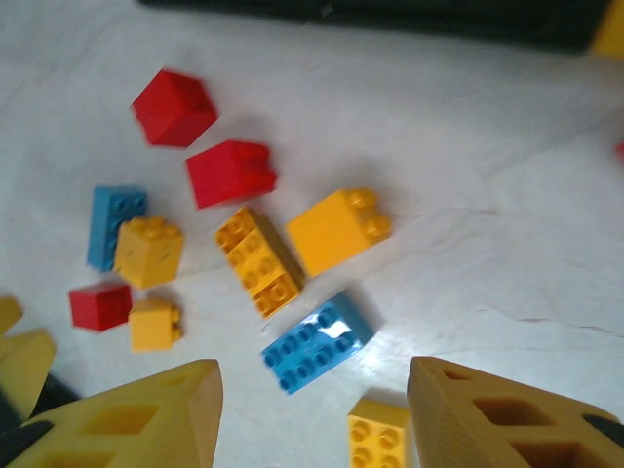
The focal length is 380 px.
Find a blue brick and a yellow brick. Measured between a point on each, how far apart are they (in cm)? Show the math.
Blue brick: at (317, 341), depth ≈ 21.7 cm
Yellow brick: at (378, 434), depth ≈ 20.5 cm
Offset across the image ≈ 5.7 cm
Depth offset = 21.7 - 20.5 = 1.2 cm
Straight-line distance = sqrt(offset across the image^2 + depth offset^2) = sqrt(5.7^2 + 1.2^2) = 5.8 cm
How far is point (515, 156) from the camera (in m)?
0.174
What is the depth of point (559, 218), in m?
0.169
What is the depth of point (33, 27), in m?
0.343
